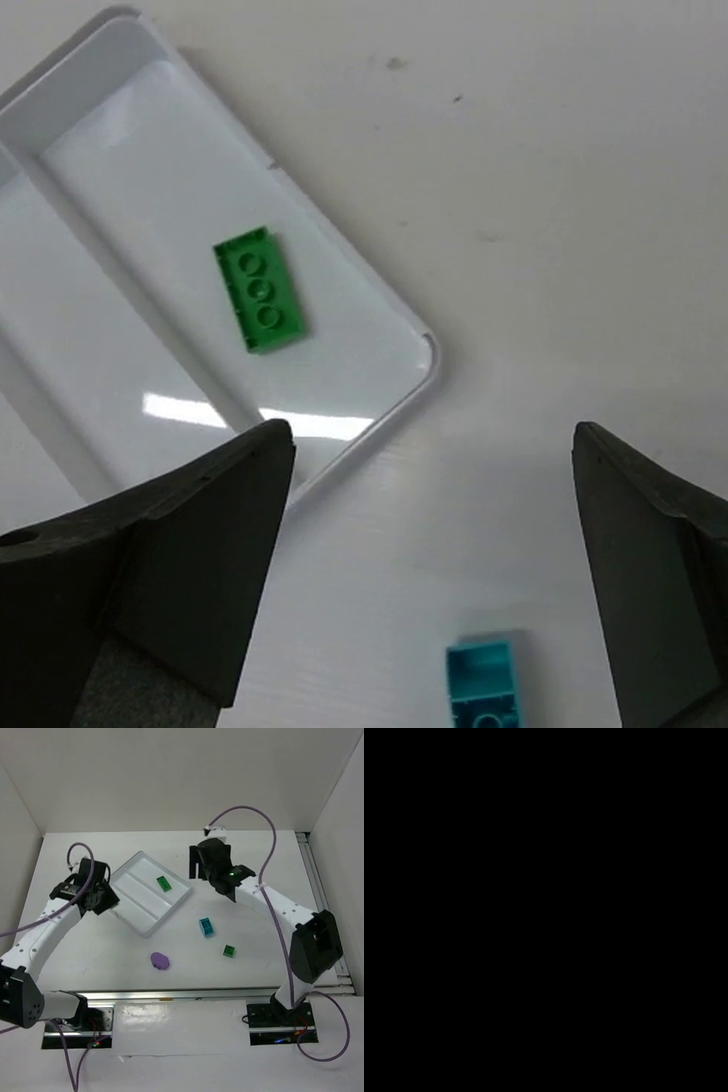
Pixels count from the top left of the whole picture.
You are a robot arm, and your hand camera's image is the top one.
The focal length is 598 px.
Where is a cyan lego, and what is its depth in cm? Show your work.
Position in the image: (486, 686)
Opposite edges: (447, 687), (515, 683)
Size in pixels = sqrt((515 - 447)^2 + (687 - 683)^2) = 68 px
Real size ≈ 3.1 cm
Depth = focal length * real size / size in pixels = 598 * 3.1 / 68 = 27.3 cm
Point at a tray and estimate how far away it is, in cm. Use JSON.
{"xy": [433, 350], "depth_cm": 31.8}
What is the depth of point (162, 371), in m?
0.33
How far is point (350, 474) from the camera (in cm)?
31.9
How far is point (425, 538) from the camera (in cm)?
31.4
